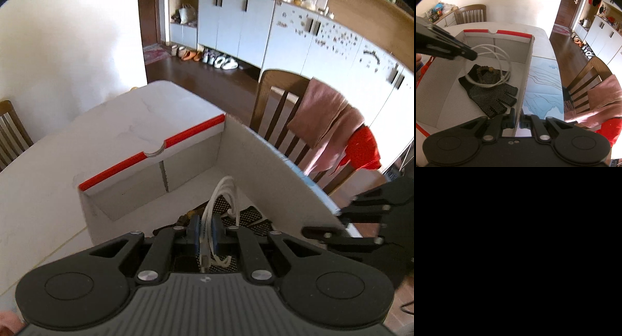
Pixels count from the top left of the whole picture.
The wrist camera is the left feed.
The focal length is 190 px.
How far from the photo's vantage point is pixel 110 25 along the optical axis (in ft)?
2.478

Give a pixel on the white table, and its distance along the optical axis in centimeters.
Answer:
(52, 165), 31.9 centimeters

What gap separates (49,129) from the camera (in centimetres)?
87.9

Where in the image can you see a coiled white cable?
[208, 214]

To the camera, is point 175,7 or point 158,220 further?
point 175,7

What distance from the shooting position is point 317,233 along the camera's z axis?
0.187 meters

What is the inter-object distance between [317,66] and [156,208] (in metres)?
1.756

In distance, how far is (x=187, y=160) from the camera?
0.267 metres

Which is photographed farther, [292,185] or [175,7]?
[175,7]

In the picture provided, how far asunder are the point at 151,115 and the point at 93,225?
0.300 metres

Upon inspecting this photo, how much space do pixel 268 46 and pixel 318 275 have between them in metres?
2.018

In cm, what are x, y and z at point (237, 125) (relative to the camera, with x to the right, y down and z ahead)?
(4.1, -5.8, 24.0)

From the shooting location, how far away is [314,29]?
1089 millimetres

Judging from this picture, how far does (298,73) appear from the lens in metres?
1.479

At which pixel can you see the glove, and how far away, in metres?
(248,220), 0.270 metres

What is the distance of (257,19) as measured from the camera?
1382 mm

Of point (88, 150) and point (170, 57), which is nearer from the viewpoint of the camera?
point (88, 150)

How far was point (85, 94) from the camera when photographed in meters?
0.945

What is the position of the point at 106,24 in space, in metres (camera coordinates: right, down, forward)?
(-0.548, -0.811, 0.730)

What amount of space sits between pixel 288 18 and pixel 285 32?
150mm
